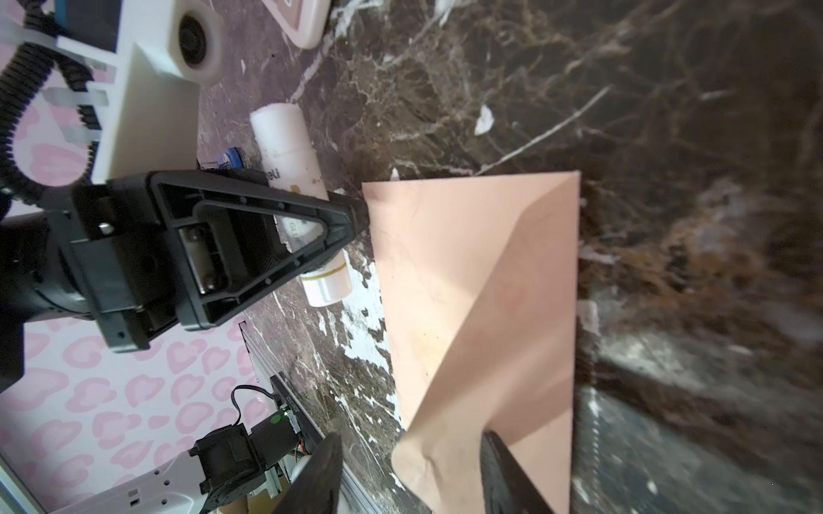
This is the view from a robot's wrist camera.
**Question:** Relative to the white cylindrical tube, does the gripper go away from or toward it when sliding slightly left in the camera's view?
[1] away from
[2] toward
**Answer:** 2

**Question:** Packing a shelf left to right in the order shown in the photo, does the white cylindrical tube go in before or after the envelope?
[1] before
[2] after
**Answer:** 1

